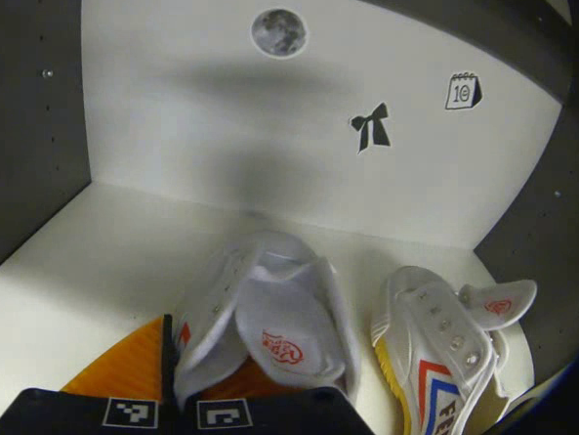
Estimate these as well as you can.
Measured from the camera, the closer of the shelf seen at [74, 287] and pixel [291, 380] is pixel [291, 380].
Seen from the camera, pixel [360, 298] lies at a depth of 249 mm.
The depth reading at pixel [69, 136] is 207 mm.
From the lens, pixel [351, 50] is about 198 mm away.
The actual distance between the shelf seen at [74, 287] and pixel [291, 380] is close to 157 mm.
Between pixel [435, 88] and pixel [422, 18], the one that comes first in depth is pixel [422, 18].
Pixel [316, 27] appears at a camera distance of 184 mm.
